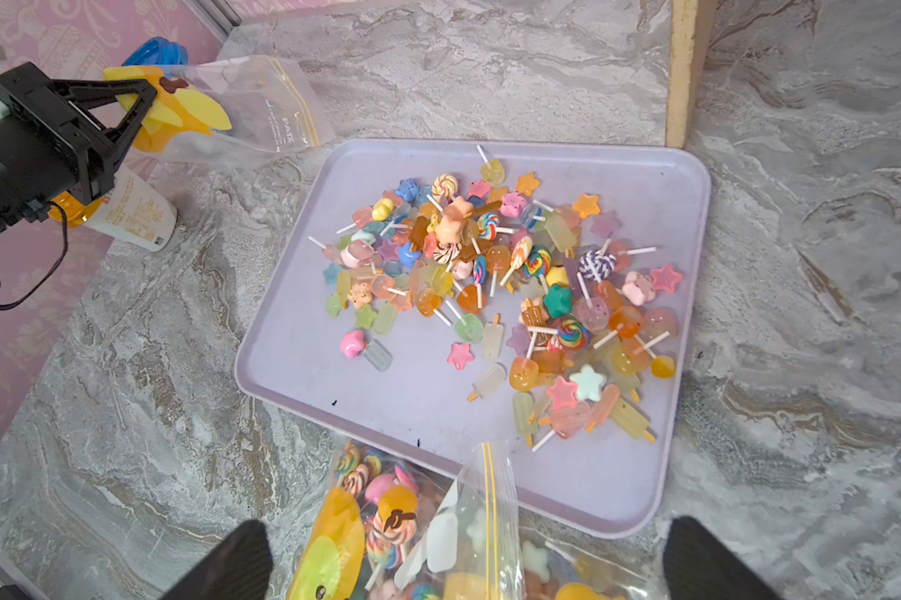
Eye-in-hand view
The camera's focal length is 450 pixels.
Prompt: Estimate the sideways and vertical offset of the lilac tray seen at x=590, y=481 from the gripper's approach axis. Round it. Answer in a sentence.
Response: It's 8 cm to the right and 15 cm down in the gripper's frame.

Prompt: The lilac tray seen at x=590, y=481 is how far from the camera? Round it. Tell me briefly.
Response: Maybe 29 cm.

